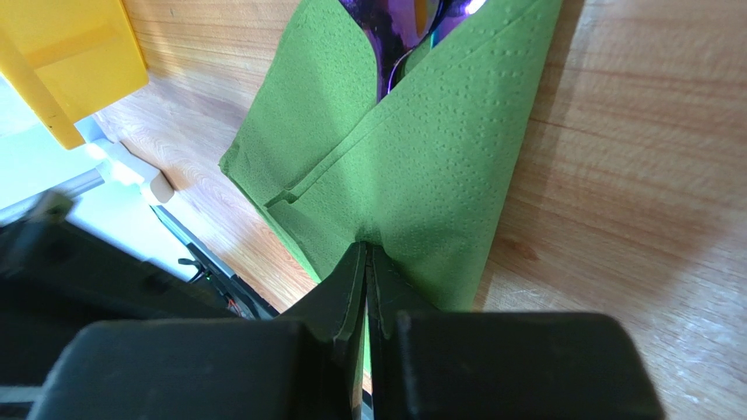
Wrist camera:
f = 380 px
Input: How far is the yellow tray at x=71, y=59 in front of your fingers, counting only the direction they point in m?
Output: about 0.10 m
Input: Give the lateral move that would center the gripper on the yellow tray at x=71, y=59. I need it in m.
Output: left by 0.15 m
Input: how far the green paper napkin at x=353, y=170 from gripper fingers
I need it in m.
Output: about 0.04 m
